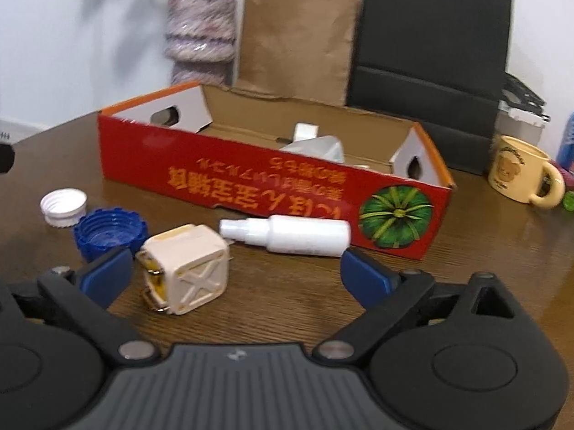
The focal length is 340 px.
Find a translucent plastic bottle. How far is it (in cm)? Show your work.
Position in the image: (294, 235)
Edges: (219, 229), (349, 240)
Apparent size = sqrt((349 - 219)**2 + (240 - 229)**2) = 130 px
Physical size ~ 9.9 cm
Distance = focal length * physical size / apparent size = 340 * 9.9 / 130 = 25.9 cm
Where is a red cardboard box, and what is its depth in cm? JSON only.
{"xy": [195, 142], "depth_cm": 28.4}
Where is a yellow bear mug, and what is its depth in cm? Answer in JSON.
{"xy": [519, 167], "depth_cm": 37.1}
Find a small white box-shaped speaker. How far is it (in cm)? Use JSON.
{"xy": [185, 262], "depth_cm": 17.8}
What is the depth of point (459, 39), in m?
0.416
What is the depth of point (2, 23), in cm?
84.6
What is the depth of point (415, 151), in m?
0.364
